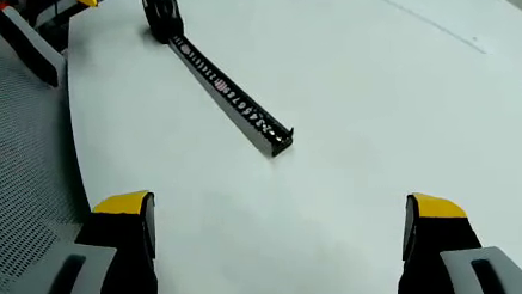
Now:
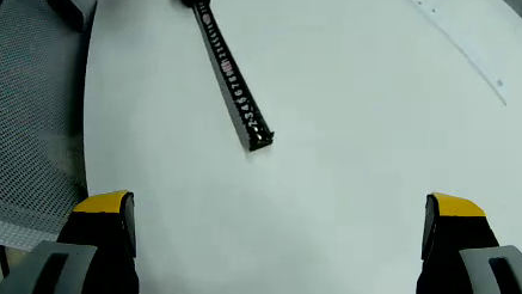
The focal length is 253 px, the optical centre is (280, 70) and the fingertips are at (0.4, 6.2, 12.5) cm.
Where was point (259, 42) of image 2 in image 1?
[245, 58]
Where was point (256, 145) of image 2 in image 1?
[278, 148]
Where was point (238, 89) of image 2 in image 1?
[240, 102]
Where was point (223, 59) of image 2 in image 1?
[215, 79]
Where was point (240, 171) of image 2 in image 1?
[263, 177]
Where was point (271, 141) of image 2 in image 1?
[292, 140]
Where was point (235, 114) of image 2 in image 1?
[245, 124]
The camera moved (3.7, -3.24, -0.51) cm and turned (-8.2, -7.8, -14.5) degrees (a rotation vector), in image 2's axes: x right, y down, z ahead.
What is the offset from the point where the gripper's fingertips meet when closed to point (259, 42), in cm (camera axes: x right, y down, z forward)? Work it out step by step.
In image 1: (245, 58)
Lens distortion: small
With the camera's turn undone = (245, 58) rotated by (8.2, 7.8, 14.5) degrees = (288, 18)
Disparity in x = 288 − 259 = 29 px
Pixels from centre = 288 − 280 = 8 px
Depth = (focal length × move right − pixels from centre × move ahead) / disparity = (253 × 3.7 − 8 × (-0.51)) / 29 = (936.1 − (-4.08)) / 29 = 940.18 / 29 = 32.4 cm
Right of the camera = (x − centre x) × depth / focal length = (259 − 280) × 32.4 / 253 = -2.7 cm
Down from the camera = (y − centre y) × depth / focal length = (42 − 70) × 32.4 / 253 = -3.6 cm
From the fingertips = (right, down, depth) − fingertips = (-2.7, -3.6, 32.4) − (0.4, 6.2, 12.5) = (-3.1, -9.8, 19.9) cm
Between the fingers? no
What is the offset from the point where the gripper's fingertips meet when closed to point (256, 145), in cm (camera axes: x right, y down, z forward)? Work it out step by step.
In image 1: (278, 148)
Lens distortion: small
With the camera's turn undone = (278, 148) rotated by (8.2, 7.8, 14.5) degrees = (297, 112)
Disparity in x = 297 − 256 = 41 px
Pixels from centre = 297 − 280 = 17 px
Depth = (focal length × move right − pixels from centre × move ahead) / disparity = (253 × 3.7 − 17 × (-0.51)) / 41 = (936.1 − (-8.67)) / 41 = 944.77 / 41 = 23.0 cm
Right of the camera ≈ -2.3 cm
Down from the camera ≈ 7.0 cm
From the fingertips = (right, down, depth) − fingertips = (-2.3, 7.0, 23.0) − (0.4, 6.2, 12.5) = (-2.7, 0.8, 10.5) cm
Between the fingers? no
